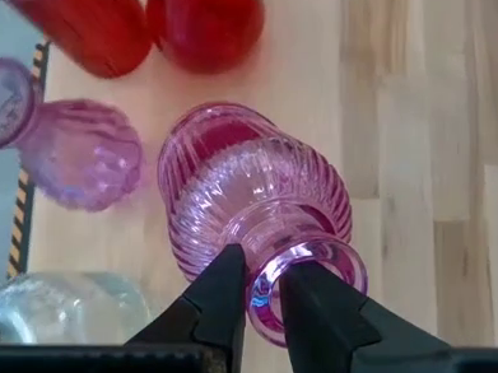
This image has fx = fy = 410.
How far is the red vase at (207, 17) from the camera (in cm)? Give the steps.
Real size ≈ 6.3 cm
Endpoints: (148, 17), (263, 17)
Size in the image = 263 - 148 = 115 px
Distance = focal length × real size / size in the image = 410 × 6.3 / 115 = 22.5 cm
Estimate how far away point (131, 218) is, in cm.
25.4
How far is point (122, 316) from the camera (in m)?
0.21
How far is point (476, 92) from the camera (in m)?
0.37
